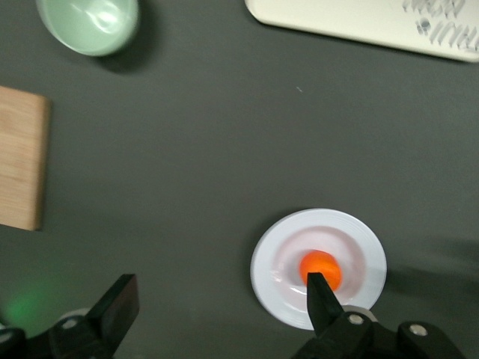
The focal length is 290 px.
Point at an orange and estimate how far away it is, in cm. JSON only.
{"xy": [318, 261], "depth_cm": 47.3}
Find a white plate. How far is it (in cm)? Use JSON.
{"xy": [330, 231], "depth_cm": 48.1}
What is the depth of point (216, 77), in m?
0.464
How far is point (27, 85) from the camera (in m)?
0.484
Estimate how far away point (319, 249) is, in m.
0.496
